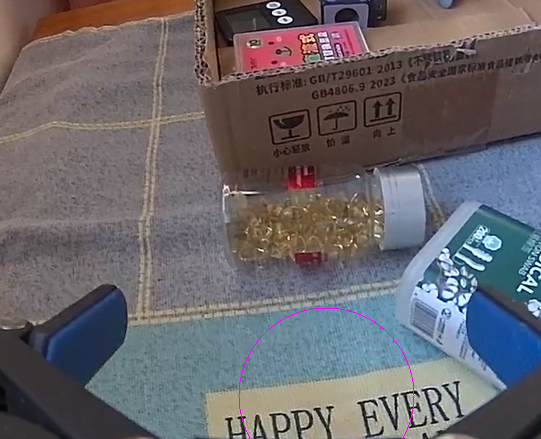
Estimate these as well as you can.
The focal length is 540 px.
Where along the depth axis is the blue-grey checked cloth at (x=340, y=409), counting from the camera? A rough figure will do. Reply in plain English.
Somewhere near 22 cm.
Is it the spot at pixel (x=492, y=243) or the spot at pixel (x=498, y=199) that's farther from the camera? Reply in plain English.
The spot at pixel (x=498, y=199) is deeper.
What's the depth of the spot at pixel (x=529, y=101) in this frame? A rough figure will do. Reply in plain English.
28 cm.
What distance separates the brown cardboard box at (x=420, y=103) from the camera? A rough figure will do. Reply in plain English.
Somewhere near 27 cm.
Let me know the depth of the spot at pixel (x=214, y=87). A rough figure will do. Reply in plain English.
Estimated at 24 cm.
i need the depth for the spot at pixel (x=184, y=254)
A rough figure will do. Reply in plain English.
Approximately 28 cm.
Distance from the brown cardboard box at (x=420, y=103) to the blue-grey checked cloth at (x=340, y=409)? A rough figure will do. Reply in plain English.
Around 16 cm, point to point.
